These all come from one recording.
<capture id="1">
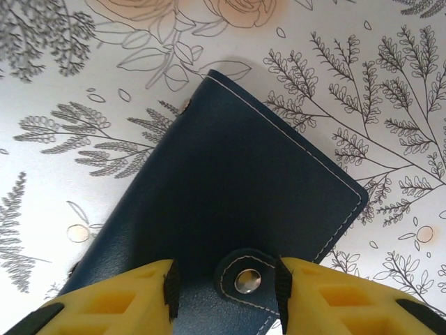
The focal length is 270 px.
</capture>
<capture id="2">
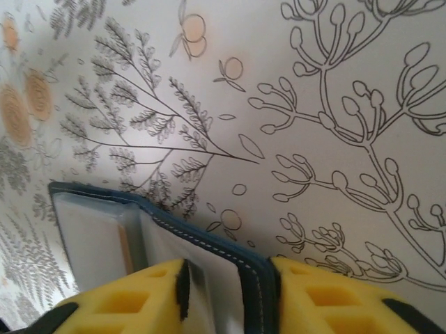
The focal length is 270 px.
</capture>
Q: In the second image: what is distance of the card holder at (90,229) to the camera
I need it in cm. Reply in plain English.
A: The card holder at (90,229) sits about 13.8 centimeters away.
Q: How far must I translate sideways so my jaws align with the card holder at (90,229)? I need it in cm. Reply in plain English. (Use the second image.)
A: Should be 6.9 centimeters to the left.
